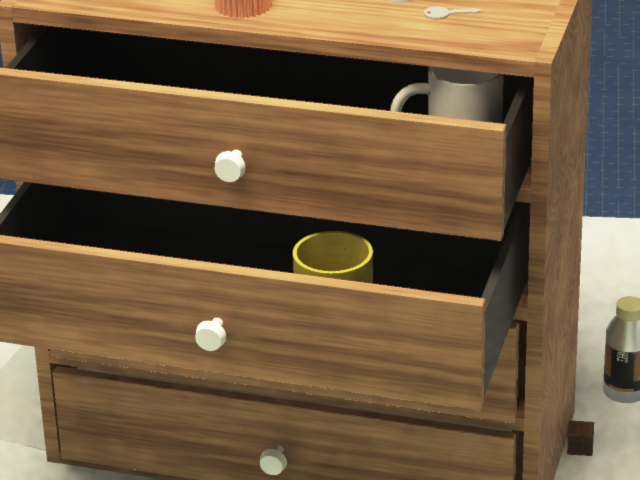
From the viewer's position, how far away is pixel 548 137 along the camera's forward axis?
2.025 meters

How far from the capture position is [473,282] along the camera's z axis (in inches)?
85.09

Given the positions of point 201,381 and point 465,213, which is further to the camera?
point 201,381

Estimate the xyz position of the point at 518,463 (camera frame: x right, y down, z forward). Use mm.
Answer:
(199, 224, 2261)

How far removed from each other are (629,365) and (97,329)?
0.658 metres

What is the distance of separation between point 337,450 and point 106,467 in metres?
0.269

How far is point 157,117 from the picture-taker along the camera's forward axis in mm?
2012

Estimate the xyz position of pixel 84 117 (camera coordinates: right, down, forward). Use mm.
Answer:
(-212, -111, 2033)

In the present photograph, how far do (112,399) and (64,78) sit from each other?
1.385 ft

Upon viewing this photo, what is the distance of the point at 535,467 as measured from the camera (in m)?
2.222

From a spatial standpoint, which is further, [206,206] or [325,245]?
[206,206]

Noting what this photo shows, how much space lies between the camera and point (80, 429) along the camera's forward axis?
2.344 metres

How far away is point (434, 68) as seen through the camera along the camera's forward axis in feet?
6.803

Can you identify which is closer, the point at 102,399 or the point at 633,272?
the point at 102,399

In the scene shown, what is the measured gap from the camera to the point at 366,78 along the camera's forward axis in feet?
7.187

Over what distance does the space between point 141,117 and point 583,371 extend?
720 mm

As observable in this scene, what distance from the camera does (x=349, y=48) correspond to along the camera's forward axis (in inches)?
80.09
